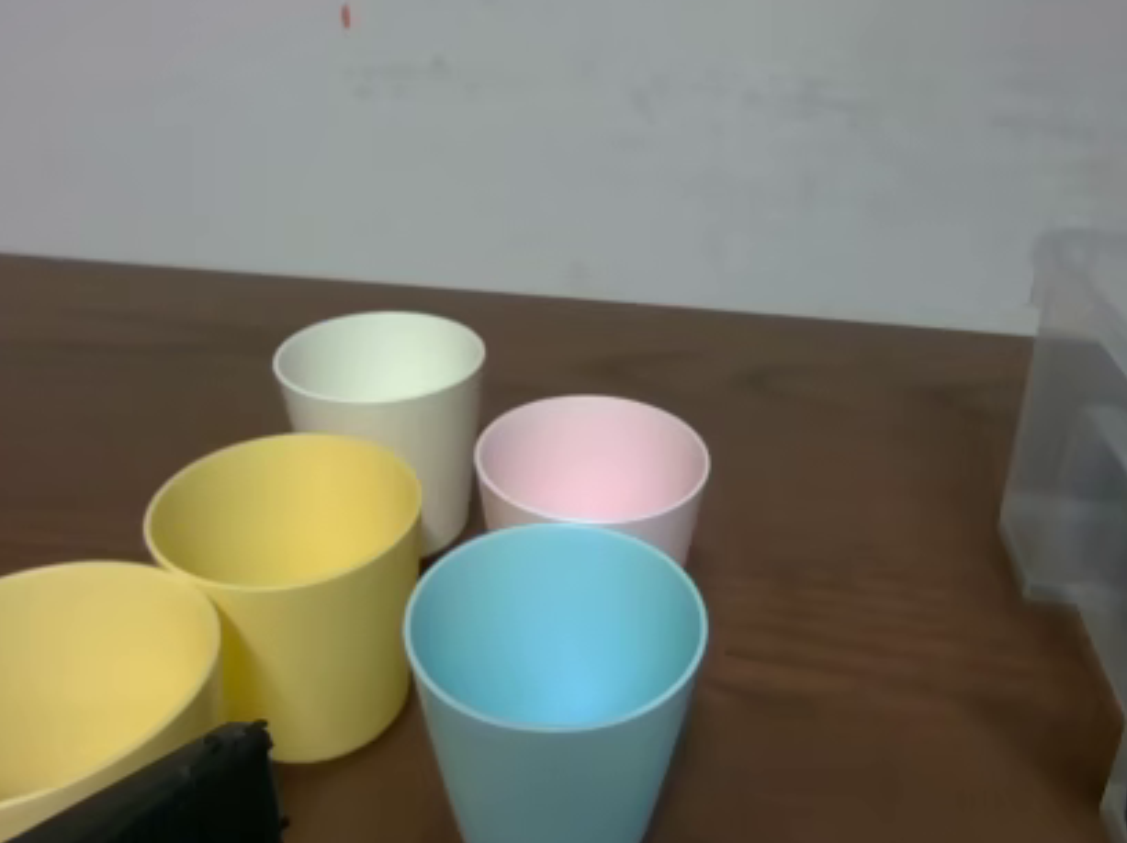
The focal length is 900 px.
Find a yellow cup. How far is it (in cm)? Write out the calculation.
Position in the image: (279, 524)
Endpoints: (248, 442), (385, 725)
Apparent span = sqrt((385 - 248)^2 + (725 - 442)^2) = 314 px
Real span ≈ 10.1 cm
Distance from the camera = focal length * real span / apparent span = 900 * 10.1 / 314 = 28.9 cm
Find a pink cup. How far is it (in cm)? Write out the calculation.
Position in the image: (585, 458)
Endpoints: (478, 449), (701, 488)
Apparent span = sqrt((701 - 478)^2 + (488 - 449)^2) = 226 px
Real span ≈ 7.6 cm
Distance from the camera = focal length * real span / apparent span = 900 * 7.6 / 226 = 30.3 cm
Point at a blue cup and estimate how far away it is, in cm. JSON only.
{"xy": [555, 615], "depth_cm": 27.3}
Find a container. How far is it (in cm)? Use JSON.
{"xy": [1117, 450], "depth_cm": 28.6}
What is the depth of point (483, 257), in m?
0.600
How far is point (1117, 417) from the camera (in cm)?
29.5
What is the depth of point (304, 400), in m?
0.312
